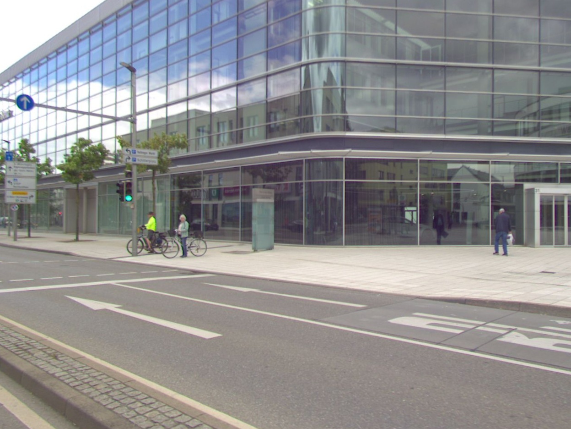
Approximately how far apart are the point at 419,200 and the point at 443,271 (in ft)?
26.4

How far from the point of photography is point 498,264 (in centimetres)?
1556

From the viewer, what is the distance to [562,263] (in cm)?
1560

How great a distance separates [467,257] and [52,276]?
14.2 metres

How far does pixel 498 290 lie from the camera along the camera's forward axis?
956cm

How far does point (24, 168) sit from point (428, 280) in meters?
30.8

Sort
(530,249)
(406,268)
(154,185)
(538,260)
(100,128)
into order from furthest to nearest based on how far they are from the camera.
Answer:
1. (100,128)
2. (154,185)
3. (530,249)
4. (538,260)
5. (406,268)

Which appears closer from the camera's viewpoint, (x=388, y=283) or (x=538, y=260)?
(x=388, y=283)

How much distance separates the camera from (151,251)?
20839 mm

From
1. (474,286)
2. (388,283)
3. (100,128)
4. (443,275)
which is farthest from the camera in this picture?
(100,128)

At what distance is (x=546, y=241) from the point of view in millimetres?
23669

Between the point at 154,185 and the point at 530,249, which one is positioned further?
the point at 154,185

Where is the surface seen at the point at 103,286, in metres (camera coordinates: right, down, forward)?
(-4.17, 1.61, 10.88)

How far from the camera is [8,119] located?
53.9 meters

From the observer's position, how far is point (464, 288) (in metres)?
9.93

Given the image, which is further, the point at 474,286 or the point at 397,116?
the point at 397,116

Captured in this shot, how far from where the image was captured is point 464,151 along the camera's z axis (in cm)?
2130

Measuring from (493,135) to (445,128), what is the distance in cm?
242

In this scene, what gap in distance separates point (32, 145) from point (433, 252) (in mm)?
34038

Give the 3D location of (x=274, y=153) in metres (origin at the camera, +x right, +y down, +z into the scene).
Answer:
(-0.52, -2.99, 23.28)

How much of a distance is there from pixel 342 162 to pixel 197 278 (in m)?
10.7

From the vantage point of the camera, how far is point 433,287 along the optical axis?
416 inches

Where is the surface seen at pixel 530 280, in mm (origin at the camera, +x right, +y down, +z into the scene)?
(6478, 1693, 11655)
